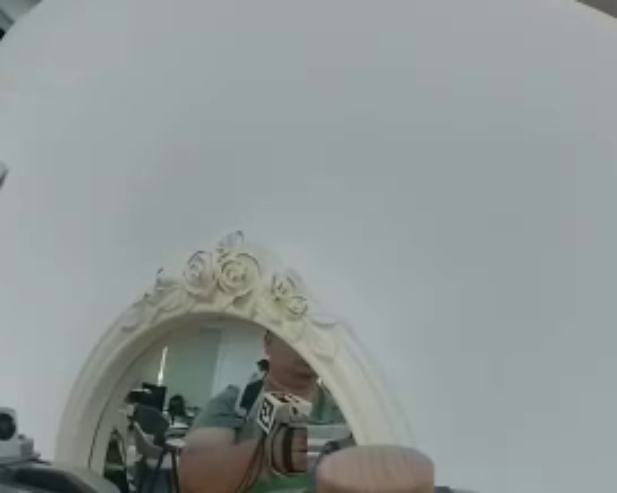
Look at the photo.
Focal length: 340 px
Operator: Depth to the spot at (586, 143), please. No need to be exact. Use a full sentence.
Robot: The spot at (586, 143) sits 36 centimetres from the camera.
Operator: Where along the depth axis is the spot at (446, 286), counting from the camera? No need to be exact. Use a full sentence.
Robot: The spot at (446, 286) is at a depth of 33 centimetres.
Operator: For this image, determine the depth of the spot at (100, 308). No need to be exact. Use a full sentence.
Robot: The camera sees the spot at (100, 308) at a depth of 46 centimetres.
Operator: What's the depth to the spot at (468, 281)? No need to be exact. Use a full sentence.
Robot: In this image, the depth of the spot at (468, 281) is roughly 33 centimetres.
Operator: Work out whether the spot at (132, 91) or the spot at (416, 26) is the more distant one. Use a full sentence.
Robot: In terms of distance to the camera, between the spot at (132, 91) and the spot at (416, 26) the larger belongs to the spot at (132, 91).
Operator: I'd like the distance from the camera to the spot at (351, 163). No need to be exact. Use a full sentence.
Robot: From where the picture was taken, the spot at (351, 163) is about 42 centimetres away.
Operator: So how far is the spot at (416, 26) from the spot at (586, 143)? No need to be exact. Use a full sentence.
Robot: The distance of the spot at (416, 26) from the spot at (586, 143) is about 33 centimetres.
